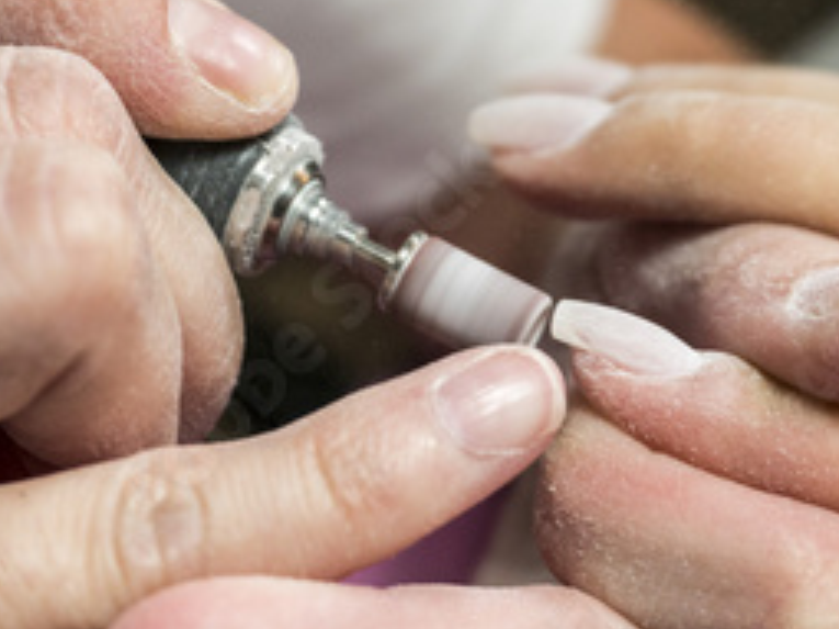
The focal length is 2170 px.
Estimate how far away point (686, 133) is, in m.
0.276
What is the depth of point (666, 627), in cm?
24.1
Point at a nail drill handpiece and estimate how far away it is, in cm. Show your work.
Location: (317, 228)
Edges: (152, 143), (541, 337)
Size in pixels = √((541 − 152)² + (337 − 143)²) = 435 px
Physical size ≈ 4.8 cm
Depth = focal length × physical size / size in pixels = 2170 × 4.8 / 435 = 23.9 cm
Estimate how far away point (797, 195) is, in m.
0.265
